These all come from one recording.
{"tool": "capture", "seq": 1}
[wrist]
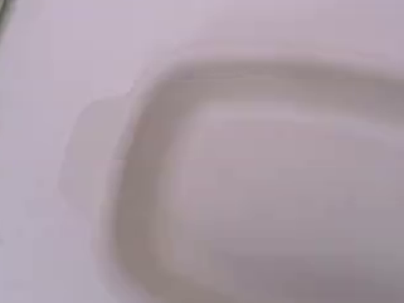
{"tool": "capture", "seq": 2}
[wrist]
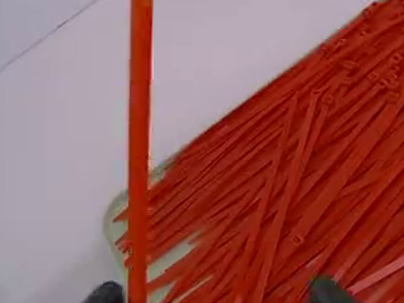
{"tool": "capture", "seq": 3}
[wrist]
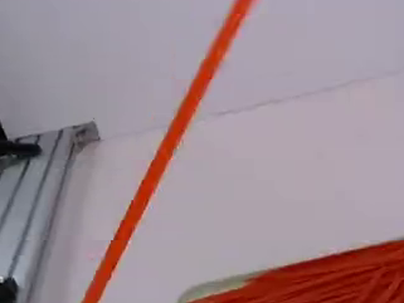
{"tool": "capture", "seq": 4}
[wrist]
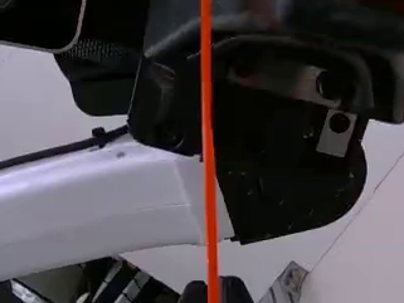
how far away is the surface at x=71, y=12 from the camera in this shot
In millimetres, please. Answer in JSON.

{"result_mm": 124}

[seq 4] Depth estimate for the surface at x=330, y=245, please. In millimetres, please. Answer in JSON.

{"result_mm": 814}

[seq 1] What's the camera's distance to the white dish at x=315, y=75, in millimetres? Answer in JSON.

{"result_mm": 252}

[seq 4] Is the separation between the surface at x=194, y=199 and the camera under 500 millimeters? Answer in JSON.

{"result": true}

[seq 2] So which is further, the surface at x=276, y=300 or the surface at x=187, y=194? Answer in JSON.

{"result": "surface at x=187, y=194"}

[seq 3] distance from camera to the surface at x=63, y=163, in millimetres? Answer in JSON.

{"result_mm": 769}

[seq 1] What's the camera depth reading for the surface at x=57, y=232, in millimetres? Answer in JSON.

{"result_mm": 281}

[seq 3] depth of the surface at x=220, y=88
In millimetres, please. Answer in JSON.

{"result_mm": 857}

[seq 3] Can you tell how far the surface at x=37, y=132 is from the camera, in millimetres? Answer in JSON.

{"result_mm": 870}

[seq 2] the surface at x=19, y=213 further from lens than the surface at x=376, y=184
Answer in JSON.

{"result": true}

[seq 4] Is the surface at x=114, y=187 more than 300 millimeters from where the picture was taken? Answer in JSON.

{"result": false}

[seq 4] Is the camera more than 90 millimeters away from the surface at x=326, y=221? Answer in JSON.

{"result": true}

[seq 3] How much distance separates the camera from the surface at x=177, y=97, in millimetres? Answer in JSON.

{"result_mm": 858}

